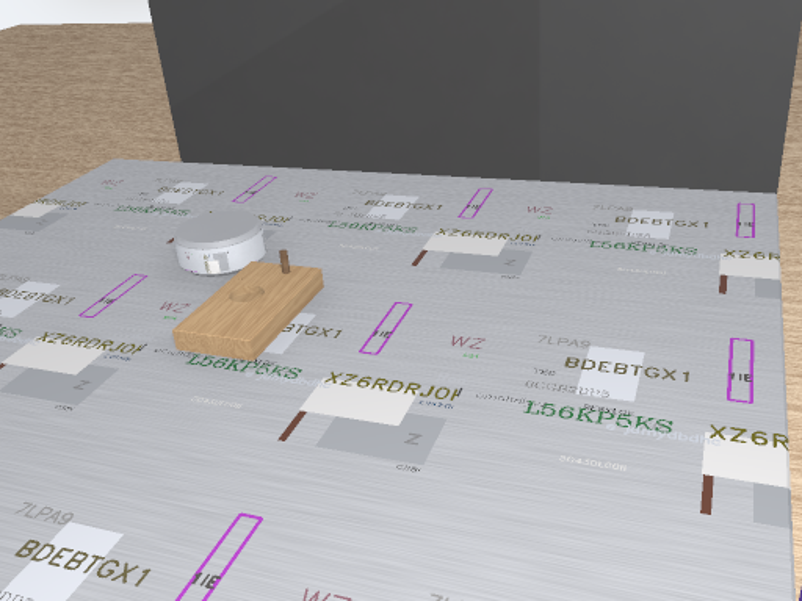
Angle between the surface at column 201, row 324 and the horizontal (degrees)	1
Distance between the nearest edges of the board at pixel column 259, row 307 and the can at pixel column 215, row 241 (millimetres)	19
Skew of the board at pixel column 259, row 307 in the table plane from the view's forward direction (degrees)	23
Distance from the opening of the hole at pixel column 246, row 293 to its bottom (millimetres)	7
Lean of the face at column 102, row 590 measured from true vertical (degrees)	90
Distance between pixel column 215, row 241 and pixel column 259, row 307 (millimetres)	117
